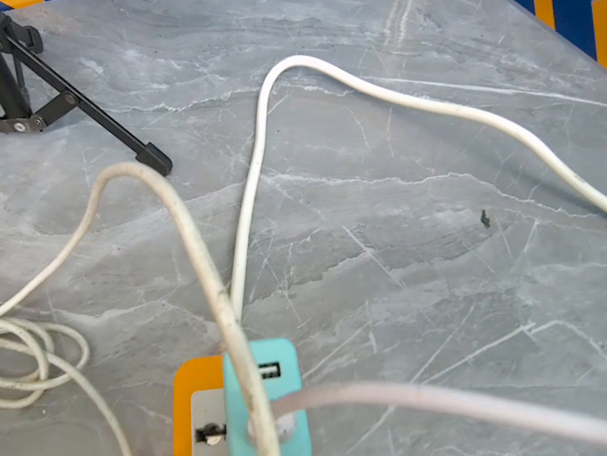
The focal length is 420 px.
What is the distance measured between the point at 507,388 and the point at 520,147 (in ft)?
0.567

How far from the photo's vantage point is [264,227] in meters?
0.262

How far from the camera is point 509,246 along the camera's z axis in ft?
0.896

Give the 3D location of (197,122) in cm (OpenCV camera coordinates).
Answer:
(-7.8, -7.0, 30.4)

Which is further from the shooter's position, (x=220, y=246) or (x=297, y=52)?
(x=297, y=52)

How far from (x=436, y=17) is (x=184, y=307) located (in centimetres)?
34.0

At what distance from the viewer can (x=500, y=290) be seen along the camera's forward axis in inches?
10.03

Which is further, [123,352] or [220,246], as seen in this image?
[220,246]

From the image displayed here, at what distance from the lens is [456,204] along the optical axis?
287mm

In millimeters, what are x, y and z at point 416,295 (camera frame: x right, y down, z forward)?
(64, 37, 247)

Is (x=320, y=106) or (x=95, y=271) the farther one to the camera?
(x=320, y=106)

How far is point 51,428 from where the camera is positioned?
18.7cm

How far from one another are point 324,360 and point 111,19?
323 mm

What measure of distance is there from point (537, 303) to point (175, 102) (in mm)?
271

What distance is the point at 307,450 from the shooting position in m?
0.127

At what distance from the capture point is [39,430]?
0.607ft

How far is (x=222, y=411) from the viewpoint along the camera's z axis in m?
0.170
